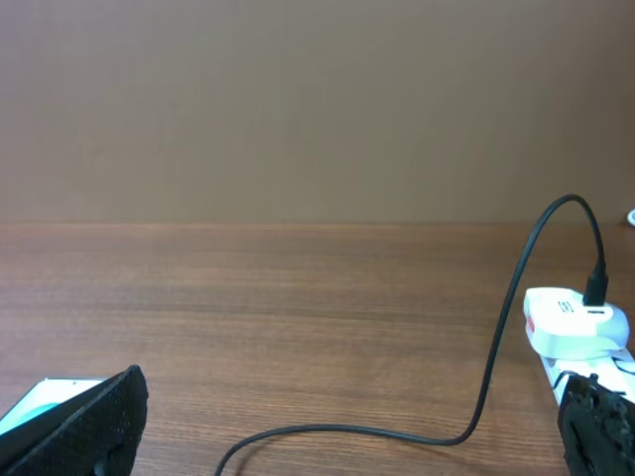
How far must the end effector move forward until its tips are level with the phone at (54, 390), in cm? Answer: 19.0 centimeters
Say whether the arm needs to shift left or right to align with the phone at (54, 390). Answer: left
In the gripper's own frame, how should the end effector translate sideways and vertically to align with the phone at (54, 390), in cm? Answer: left 24.6 centimeters, then down 18.7 centimeters
